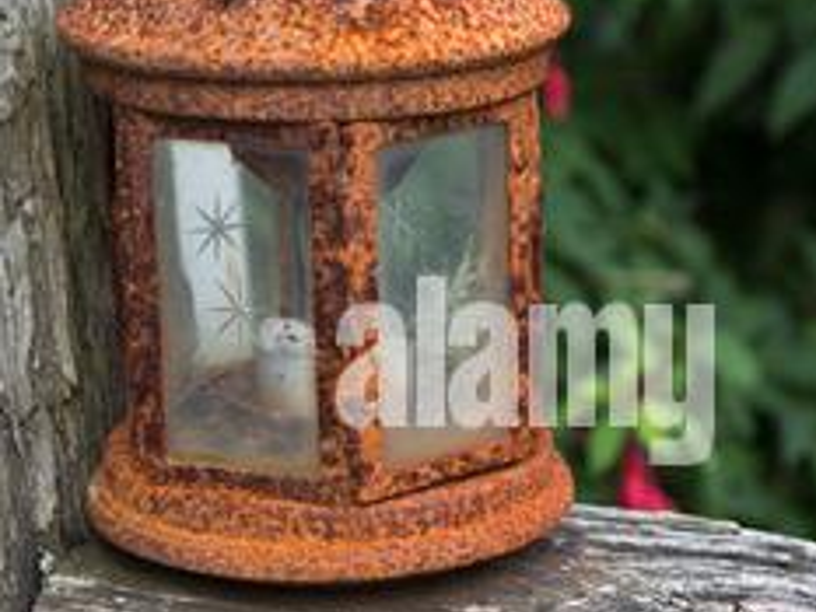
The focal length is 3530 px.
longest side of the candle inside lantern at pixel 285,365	2.3 centimeters
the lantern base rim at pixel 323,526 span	11.0 centimeters
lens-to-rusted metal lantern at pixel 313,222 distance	79.1 centimeters
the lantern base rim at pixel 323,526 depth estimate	80.8 centimeters
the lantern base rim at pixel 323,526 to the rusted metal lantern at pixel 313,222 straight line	7.1 centimeters
